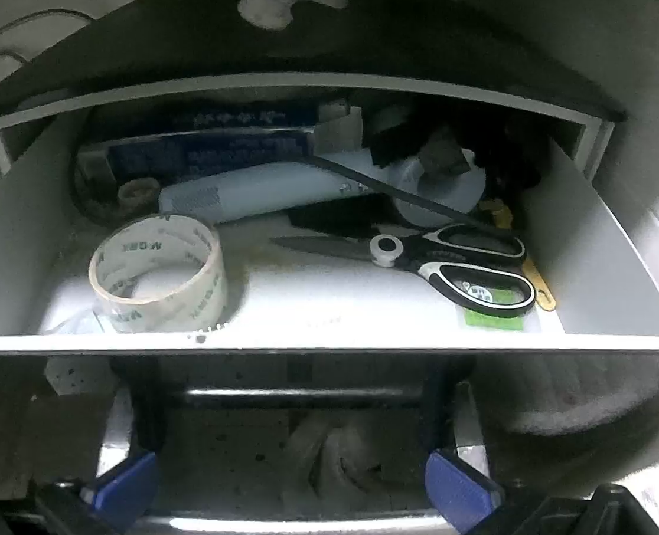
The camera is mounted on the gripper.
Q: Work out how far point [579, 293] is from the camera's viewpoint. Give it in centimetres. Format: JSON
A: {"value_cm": 26.9}
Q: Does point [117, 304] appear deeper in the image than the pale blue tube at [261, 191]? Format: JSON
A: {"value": false}
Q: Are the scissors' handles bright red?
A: No, they're black and white.
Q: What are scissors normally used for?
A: They are used for cutting things such as paper, tape or fabric.
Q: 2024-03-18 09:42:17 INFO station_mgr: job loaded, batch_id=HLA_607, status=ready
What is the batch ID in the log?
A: HLA_607
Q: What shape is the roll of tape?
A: A ring, like a short hollow cylinder.
